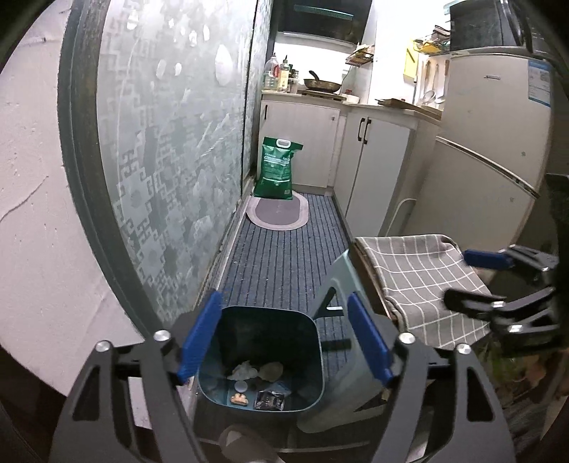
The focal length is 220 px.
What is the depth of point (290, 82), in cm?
128.6
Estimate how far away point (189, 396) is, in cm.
40.9
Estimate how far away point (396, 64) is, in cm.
100.7
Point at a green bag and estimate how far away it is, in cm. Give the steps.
Position in the image: (275, 180)
Edges: (273, 198), (283, 139)
Apparent span = √((283 - 273)² + (198 - 139)²) = 60 px
Physical span ≈ 41.8 cm
Distance from the camera = focal length · physical span / apparent span = 220 · 41.8 / 60 = 153.3 cm
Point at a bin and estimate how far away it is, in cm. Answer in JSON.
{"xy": [258, 335], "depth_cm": 49.8}
